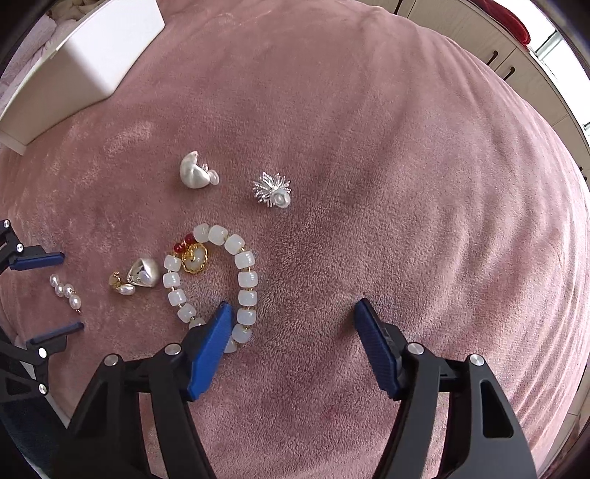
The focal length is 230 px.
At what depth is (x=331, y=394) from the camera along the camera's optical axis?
103 mm

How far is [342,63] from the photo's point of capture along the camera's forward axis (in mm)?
137

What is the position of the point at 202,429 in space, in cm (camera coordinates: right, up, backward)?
(-5.6, -11.2, -9.5)

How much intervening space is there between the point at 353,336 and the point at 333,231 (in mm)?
57

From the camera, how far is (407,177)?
124mm

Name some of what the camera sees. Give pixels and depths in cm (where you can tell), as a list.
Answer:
- white shell earring (194, 171): 11.7 cm
- white bead bracelet (245, 284)
- silver shell earring (143, 273): 11.0 cm
- gold flower charm (194, 259): 11.7 cm
- silver spiky earring (273, 189): 12.0 cm

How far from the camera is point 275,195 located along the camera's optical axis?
12.0 centimetres

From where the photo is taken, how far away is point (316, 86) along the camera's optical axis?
0.13 m

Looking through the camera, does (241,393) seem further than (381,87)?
No

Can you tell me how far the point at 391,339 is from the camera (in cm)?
7.8

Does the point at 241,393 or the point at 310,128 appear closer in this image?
the point at 241,393

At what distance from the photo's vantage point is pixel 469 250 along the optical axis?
4.71 inches

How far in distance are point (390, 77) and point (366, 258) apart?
150 mm

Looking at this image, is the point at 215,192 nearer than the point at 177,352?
No

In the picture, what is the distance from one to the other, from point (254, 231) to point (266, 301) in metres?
0.04

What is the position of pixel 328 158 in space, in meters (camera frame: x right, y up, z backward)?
(0.020, 0.050, -0.125)

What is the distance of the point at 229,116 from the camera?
128 mm

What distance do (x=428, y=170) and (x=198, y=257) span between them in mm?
152
